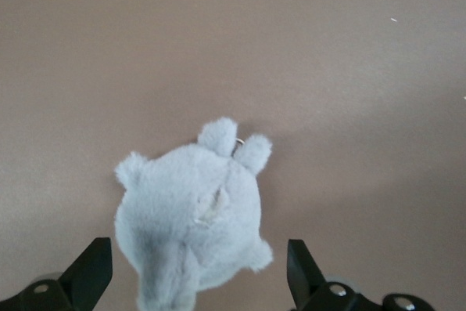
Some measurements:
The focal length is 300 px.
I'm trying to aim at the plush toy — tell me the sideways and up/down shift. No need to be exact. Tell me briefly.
Move 0 inches to the left and 1 inch up to align with the plush toy.

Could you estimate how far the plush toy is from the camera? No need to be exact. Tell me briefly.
Maybe 6 inches.

